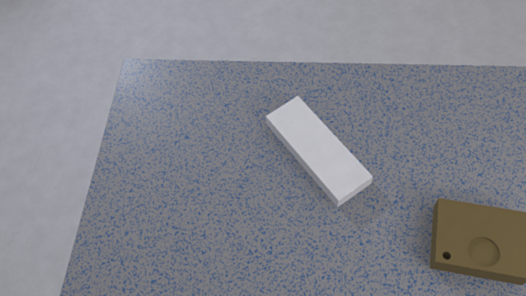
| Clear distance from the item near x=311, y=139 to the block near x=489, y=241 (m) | 0.124 |
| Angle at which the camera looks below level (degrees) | 61 |
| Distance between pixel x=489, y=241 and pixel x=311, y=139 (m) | 0.374 |
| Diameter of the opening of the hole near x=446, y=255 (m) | 0.014 |
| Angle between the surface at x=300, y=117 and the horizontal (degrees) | 0 |
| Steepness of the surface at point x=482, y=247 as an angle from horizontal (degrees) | 0 |
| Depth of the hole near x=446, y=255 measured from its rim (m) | 0.024 |
